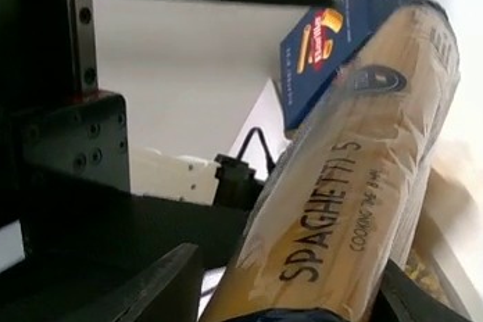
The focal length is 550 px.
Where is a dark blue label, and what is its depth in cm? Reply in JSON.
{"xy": [378, 79], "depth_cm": 17.3}
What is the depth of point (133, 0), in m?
0.796
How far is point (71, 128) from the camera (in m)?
0.178
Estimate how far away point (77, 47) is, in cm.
18.3
